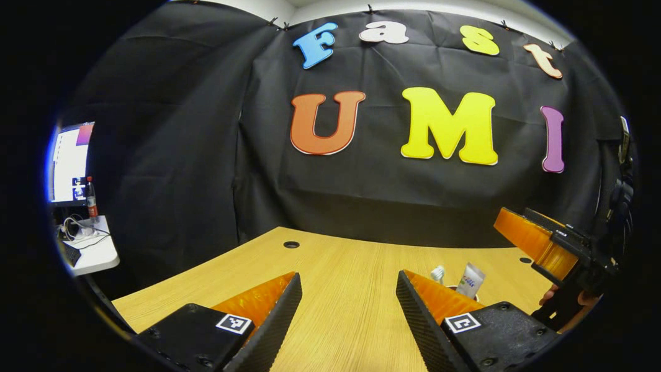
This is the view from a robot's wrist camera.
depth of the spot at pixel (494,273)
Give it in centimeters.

around 33.2 centimeters

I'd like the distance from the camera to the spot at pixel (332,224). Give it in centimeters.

around 66.0 centimeters

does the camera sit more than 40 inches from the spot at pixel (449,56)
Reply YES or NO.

NO

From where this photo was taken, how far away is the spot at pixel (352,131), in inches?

around 25.6 inches

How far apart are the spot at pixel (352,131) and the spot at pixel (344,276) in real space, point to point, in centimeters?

around 50.5 centimeters

